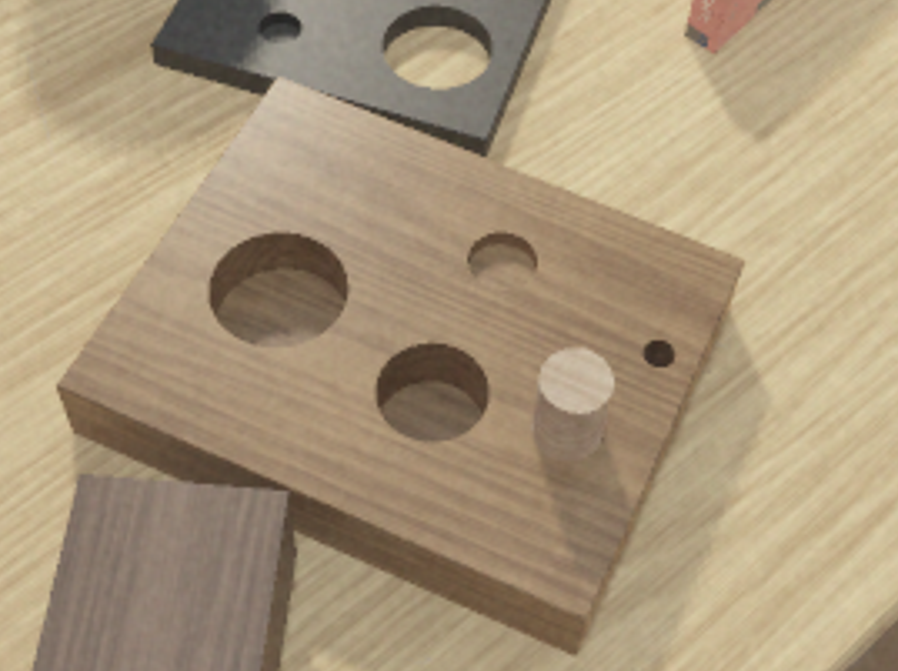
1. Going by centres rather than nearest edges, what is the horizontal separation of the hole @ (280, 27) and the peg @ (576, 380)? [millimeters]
197
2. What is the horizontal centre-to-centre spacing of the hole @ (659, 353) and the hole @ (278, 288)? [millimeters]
118
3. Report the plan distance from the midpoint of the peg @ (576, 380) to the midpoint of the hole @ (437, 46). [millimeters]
170
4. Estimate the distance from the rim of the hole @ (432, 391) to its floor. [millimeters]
24
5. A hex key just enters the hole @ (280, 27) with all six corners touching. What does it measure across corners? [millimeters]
16
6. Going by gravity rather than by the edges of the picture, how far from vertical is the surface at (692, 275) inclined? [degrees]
90
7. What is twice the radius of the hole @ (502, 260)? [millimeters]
22
